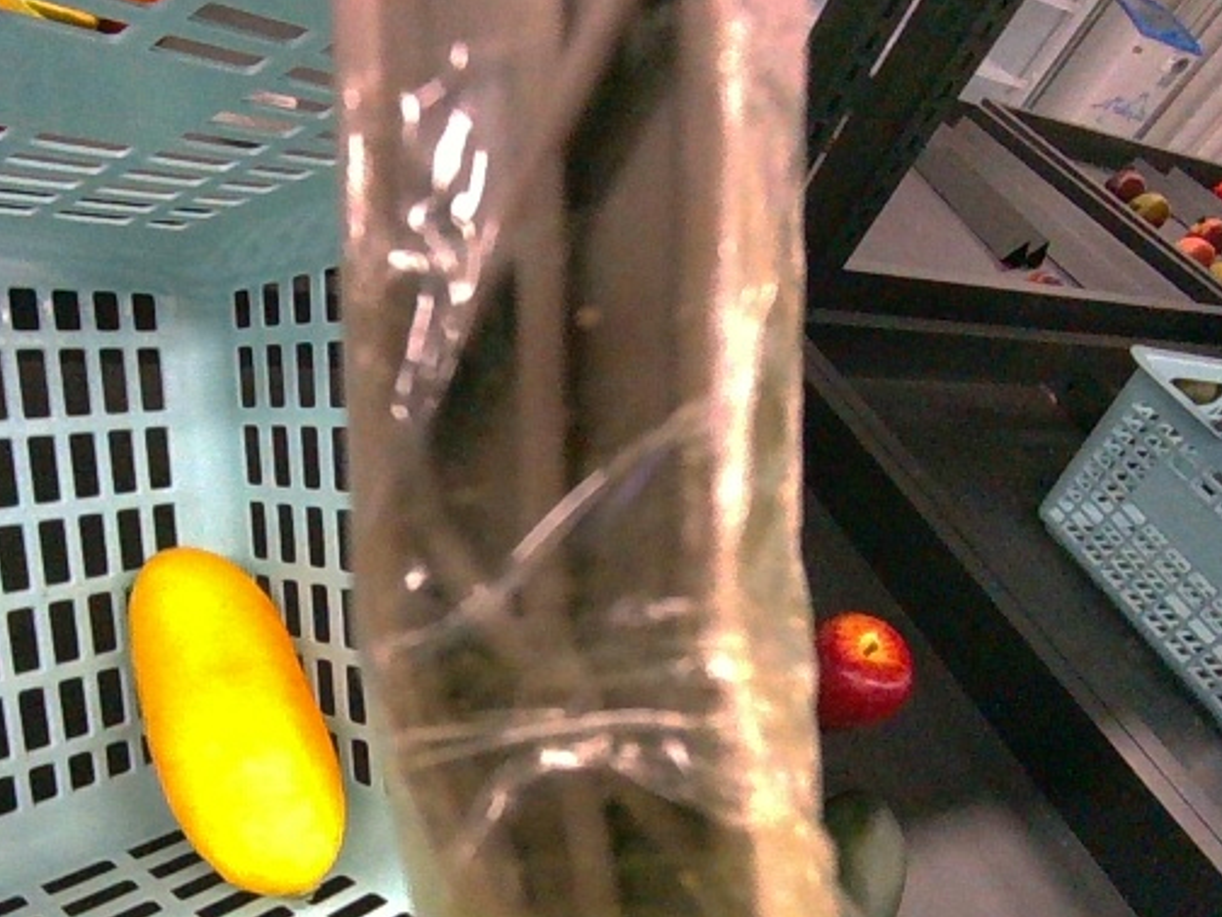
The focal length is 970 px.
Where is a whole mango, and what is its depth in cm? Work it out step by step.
Pixel: (238, 716)
Edge pixels: (163, 553), (299, 894)
Apparent size = sqrt((299 - 163)^2 + (894 - 553)^2) = 367 px
True size: about 12.4 cm
Distance = focal length * true size / apparent size = 970 * 12.4 / 367 = 32.8 cm
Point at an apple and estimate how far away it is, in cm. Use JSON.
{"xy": [866, 665], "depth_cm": 67.3}
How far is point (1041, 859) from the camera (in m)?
0.713
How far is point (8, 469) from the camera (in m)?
0.307
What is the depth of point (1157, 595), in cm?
89.6
